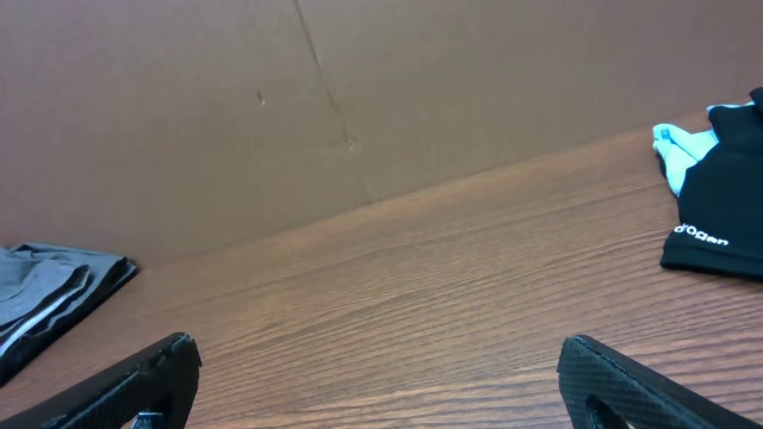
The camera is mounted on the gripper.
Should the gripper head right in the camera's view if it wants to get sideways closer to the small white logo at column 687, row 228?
yes
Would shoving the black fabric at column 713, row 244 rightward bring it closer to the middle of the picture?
no
